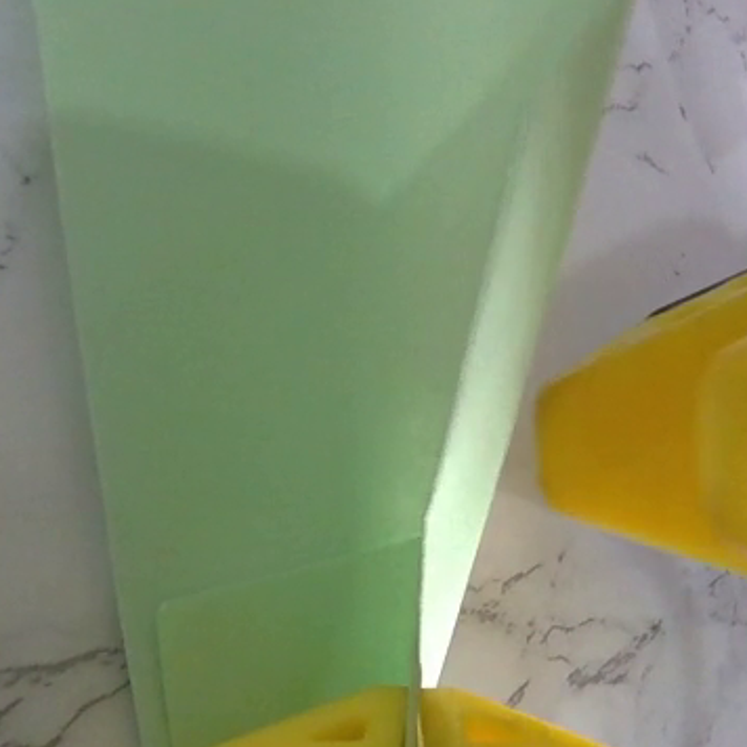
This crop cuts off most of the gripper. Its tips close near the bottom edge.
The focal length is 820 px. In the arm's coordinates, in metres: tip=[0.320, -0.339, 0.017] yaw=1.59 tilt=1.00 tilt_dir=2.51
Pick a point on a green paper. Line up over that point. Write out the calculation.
Green paper: pixel (317, 173)
Spot straight below the gripper: (368, 725)
Error right in the picture: about -0.013 m
Error up in the picture: about 0.070 m
Picture right, in the arm's axes = (cos(yaw), sin(yaw)) = (cos(1.59), sin(1.59)) = (-0.019, 1.000)
Picture up, in the arm's axes = (-sin(yaw), cos(yaw)) = (-1.000, -0.019)
Move = error right * picture right + error up * picture up = -0.013 * (-0.019, 1.000) + 0.070 * (-1.000, -0.019) = (-0.070, -0.014) m
Goal = tip + move = (0.320, -0.339) + (-0.070, -0.014) = (0.250, -0.353) m
Length of the move = sqrt((-0.070)^2 + (-0.014)^2) = 0.071 m
Lined up before the move (within 0.02 m)? 0.071 >= 0.02, so no
